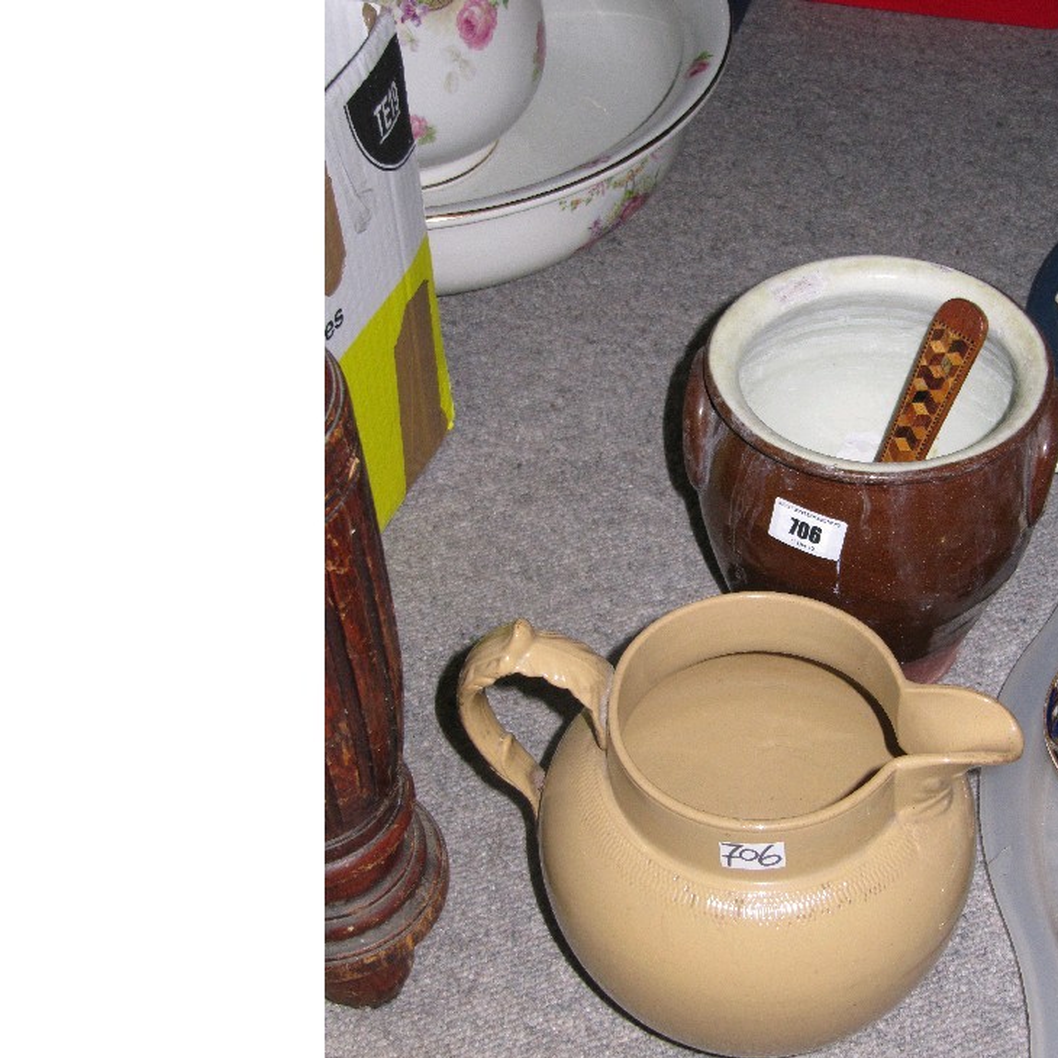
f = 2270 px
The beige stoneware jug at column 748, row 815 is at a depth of 110 cm.
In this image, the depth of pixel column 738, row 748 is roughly 112 cm.
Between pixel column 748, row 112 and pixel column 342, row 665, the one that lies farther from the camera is pixel column 748, row 112.
